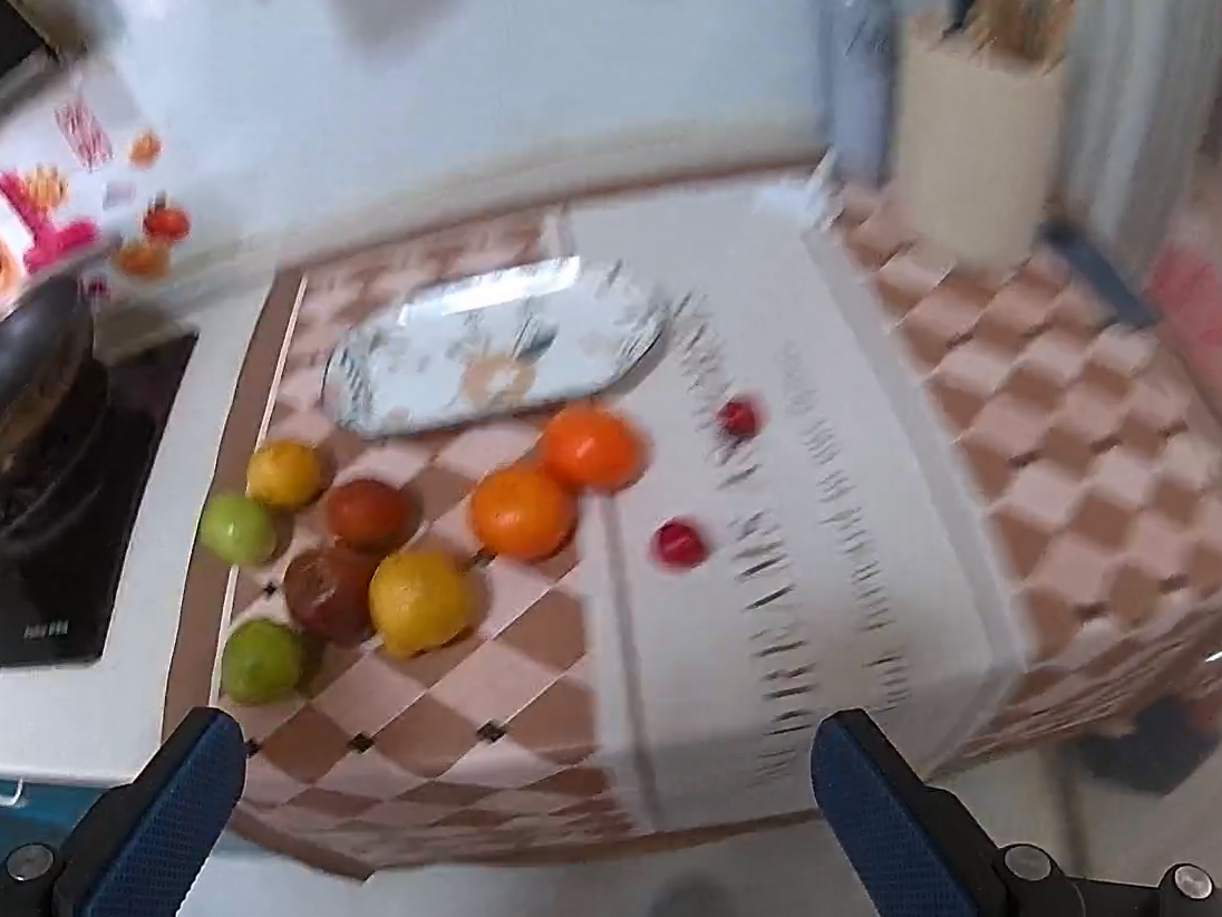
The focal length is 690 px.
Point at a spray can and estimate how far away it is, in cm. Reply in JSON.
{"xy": [855, 61], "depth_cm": 46.6}
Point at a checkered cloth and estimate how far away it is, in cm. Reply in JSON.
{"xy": [420, 720], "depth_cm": 39.6}
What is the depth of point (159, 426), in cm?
61.8
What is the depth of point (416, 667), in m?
0.42
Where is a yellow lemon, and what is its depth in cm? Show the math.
Position in the image: (420, 602)
Endpoints: (400, 551), (438, 647)
Span in pixels = √((438 - 400)² + (647 - 551)²) = 103 px
Physical span ≈ 6.0 cm
Depth = focal length · physical span / span in pixels = 690 · 6.0 / 103 = 40.2 cm
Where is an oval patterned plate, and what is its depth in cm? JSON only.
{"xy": [498, 363], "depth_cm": 53.5}
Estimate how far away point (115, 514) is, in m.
0.56
